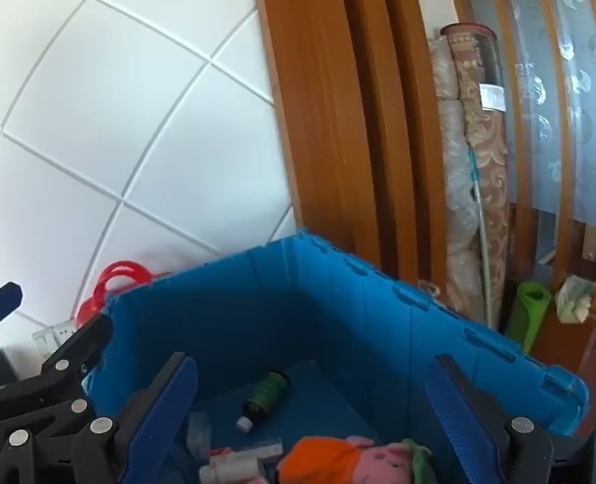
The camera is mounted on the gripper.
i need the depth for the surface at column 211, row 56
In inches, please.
29.5 inches.
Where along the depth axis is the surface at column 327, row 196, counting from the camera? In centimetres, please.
86.0 centimetres.
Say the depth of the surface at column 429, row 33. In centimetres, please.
98.8 centimetres.
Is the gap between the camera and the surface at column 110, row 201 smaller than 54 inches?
Yes.
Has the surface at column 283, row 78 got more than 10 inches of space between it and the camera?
Yes.
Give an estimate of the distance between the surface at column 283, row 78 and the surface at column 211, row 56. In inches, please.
8.5 inches.
